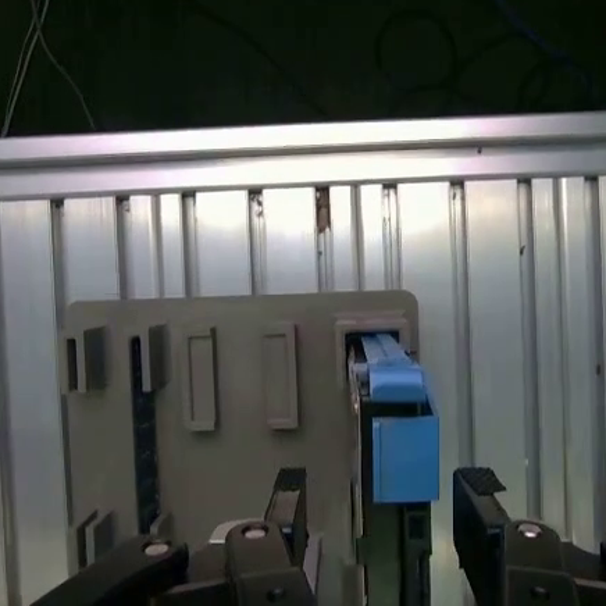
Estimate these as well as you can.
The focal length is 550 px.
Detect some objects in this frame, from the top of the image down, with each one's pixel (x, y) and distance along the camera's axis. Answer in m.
- black cable: [535, 84], 1.135 m
- gray plastic panel: [253, 388], 0.320 m

